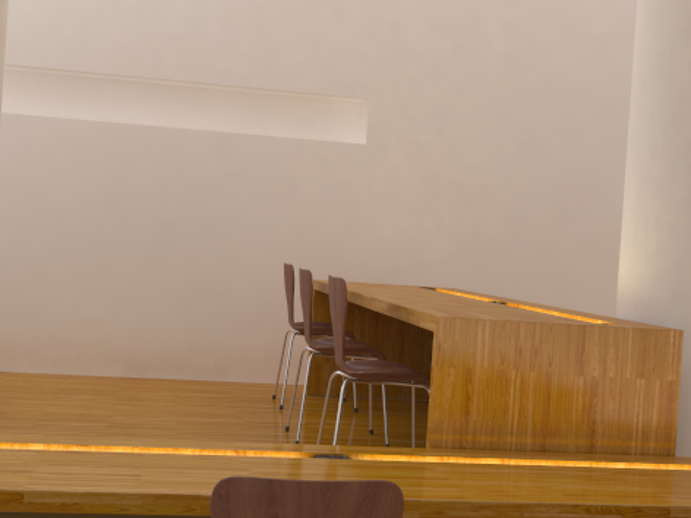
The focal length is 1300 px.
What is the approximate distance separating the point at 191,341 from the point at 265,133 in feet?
4.15

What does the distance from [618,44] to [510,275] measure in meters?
1.52

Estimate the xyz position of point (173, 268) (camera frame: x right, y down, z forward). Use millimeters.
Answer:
(-940, 53, 7255)

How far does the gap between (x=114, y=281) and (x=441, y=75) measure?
85.2 inches

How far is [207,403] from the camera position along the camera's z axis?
630 centimetres

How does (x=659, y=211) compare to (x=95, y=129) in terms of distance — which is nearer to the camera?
(x=659, y=211)

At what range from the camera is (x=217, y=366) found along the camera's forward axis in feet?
23.9

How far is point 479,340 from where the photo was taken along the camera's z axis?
3753 millimetres

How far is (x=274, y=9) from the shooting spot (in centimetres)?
730

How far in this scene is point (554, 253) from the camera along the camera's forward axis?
755 centimetres

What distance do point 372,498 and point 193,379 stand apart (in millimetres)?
4734

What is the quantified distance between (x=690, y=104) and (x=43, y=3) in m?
4.06

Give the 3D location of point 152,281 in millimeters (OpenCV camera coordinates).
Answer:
(-1048, 125, 7239)

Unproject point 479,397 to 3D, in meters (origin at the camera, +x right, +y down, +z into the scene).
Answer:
(0.39, 0.40, 3.76)

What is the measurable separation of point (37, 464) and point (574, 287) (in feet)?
16.1

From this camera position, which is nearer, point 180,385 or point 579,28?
point 180,385

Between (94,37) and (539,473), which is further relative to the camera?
(94,37)

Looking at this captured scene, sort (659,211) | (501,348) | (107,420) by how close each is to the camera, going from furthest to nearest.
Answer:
1. (107,420)
2. (659,211)
3. (501,348)

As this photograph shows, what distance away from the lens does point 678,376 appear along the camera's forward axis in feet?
12.6

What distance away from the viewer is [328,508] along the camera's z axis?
262 centimetres

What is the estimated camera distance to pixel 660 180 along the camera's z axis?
433 cm

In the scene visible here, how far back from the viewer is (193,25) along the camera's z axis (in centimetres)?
725

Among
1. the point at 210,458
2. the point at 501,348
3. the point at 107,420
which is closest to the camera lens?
the point at 210,458
